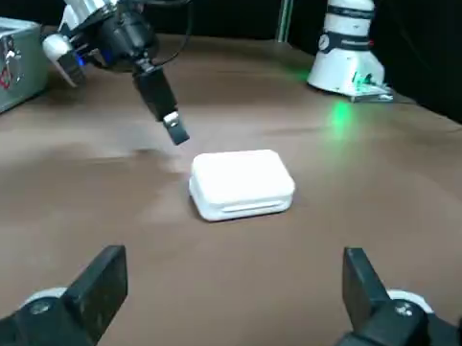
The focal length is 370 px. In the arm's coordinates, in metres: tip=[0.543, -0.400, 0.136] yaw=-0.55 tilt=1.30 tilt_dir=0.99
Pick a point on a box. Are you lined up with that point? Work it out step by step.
Box: at (242, 182)
Where the gripper would land if lowered straight down: below the picture
Offset right in the picture ≈ 0.000 m
Offset up in the picture ≈ 0.231 m
Picture right, in the arm's axes = (cos(yaw), sin(yaw)) = (cos(-0.55), sin(-0.55)) = (0.853, -0.523)
Picture up, in the arm's axes = (-sin(yaw), cos(yaw)) = (0.523, 0.853)
Move = offset right × picture right + offset up × picture up = 0.000 × (0.853, -0.523) + 0.231 × (0.523, 0.853) = (0.121, 0.197) m
Goal = tip + move = (0.543, -0.400) + (0.121, 0.197) = (0.664, -0.203) m
Length of the move = √(0.121² + 0.197²) = 0.231 m
Lined up (within 0.02 m)? 0.231 ≥ 0.02, so no
